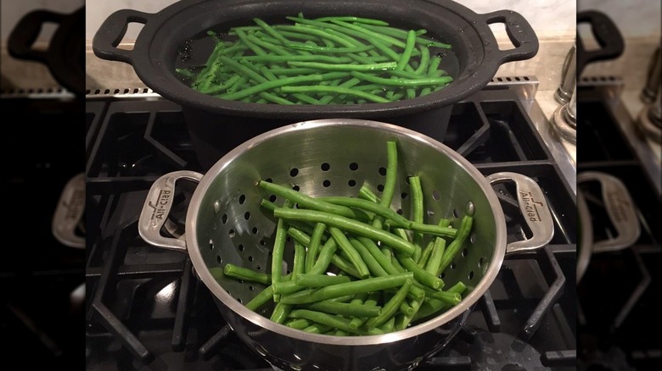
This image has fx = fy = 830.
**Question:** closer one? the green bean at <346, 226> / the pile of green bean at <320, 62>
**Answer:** the green bean

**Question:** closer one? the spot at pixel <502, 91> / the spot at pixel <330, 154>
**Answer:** the spot at pixel <330, 154>

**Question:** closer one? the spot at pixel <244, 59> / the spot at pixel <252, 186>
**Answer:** the spot at pixel <252, 186>

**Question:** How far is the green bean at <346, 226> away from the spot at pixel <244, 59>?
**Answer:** 233 millimetres

